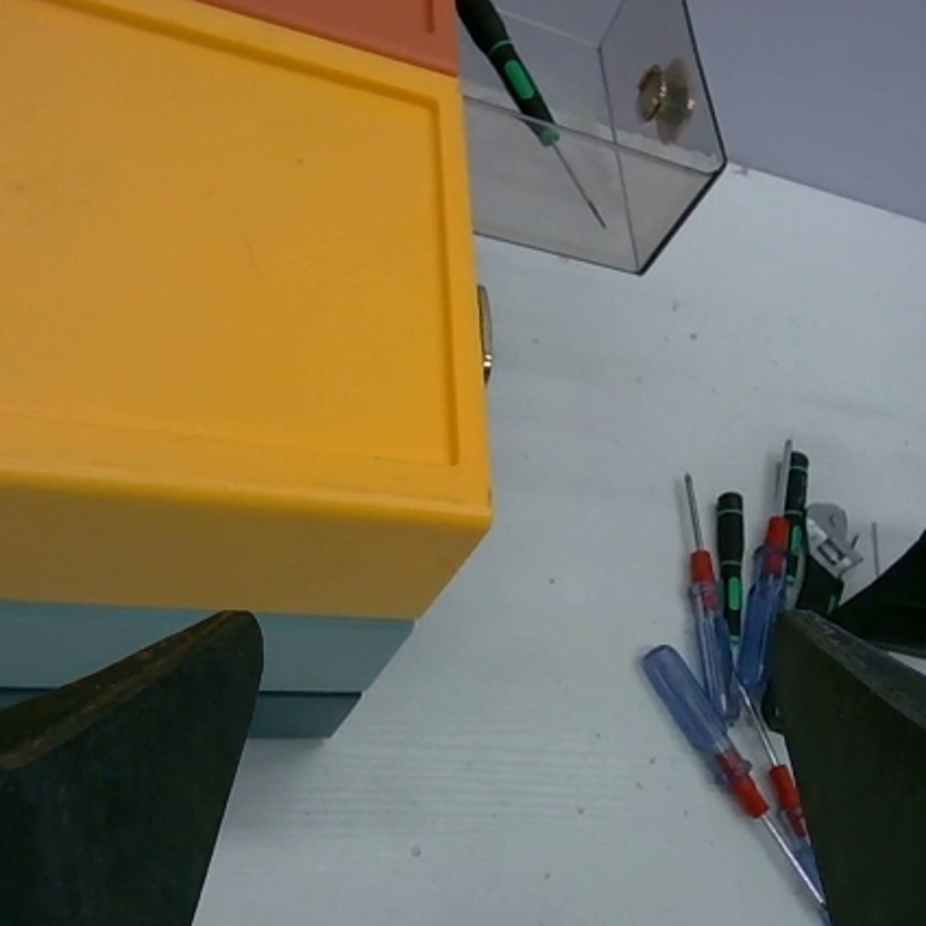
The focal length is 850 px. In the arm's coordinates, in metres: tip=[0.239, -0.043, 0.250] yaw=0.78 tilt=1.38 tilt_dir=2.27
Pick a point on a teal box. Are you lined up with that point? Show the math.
Teal box: at (107, 641)
Where the gripper would land if lowered vertically: (302, 835)
Error right in the picture ≈ -0.079 m
Error up in the picture ≈ 0.035 m
Picture right, in the arm's axes = (cos(yaw), sin(yaw)) = (cos(0.78), sin(0.78)) = (0.711, 0.703)
Picture up, in the arm's axes = (-sin(yaw), cos(yaw)) = (-0.703, 0.711)
Move = error right · picture right + error up · picture up = -0.079 · (0.711, 0.703) + 0.035 · (-0.703, 0.711) = (-0.081, -0.031) m
Goal = tip + move = (0.239, -0.043) + (-0.081, -0.031) = (0.158, -0.074) m
Length of the move = √((-0.081)² + (-0.031)²) = 0.087 m
Lined up (within 0.02 m)? 0.087 ≥ 0.02, so no
